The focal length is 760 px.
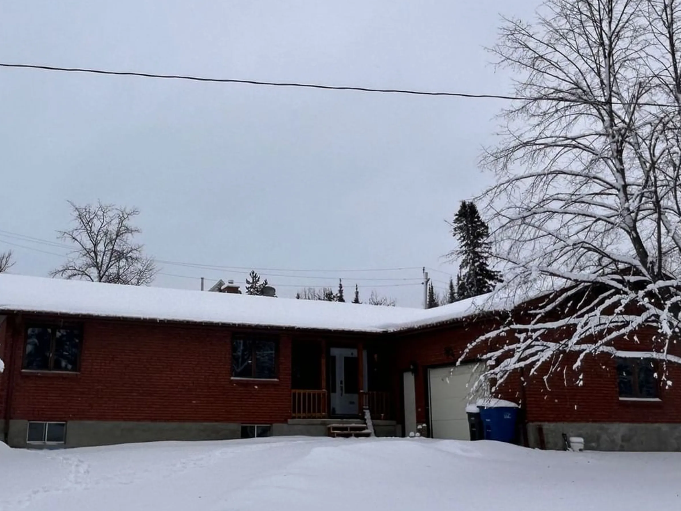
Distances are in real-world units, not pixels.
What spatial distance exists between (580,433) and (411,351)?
5.42m

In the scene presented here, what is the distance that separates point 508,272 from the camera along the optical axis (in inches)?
539

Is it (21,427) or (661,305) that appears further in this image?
(21,427)

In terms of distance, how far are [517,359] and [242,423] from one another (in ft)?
32.0

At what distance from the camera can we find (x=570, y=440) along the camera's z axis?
17.8 m

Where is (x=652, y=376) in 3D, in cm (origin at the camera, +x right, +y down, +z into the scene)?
(805, 311, 2016)

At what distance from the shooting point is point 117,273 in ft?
152

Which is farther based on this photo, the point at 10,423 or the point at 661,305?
the point at 10,423

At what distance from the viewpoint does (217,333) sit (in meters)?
20.8

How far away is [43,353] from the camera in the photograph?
18.9m

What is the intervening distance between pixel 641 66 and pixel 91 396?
47.7 ft

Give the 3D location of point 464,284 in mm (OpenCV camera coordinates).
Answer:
(9232, 2178, 57458)

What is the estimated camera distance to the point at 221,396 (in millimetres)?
20495

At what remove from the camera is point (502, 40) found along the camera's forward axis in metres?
14.8

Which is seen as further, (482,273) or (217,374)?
(482,273)

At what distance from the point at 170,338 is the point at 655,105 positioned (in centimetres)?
1309

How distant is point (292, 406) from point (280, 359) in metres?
1.35

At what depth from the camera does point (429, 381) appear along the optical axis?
21.3 meters

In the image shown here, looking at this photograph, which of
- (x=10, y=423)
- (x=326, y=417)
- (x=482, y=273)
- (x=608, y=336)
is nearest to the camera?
(x=608, y=336)

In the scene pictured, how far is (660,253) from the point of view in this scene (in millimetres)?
12780

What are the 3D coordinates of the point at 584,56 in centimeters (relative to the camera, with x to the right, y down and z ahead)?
(449, -367, 1418)

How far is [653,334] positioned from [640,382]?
3.08 meters

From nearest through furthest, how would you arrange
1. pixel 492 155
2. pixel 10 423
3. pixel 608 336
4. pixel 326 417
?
pixel 608 336, pixel 492 155, pixel 10 423, pixel 326 417
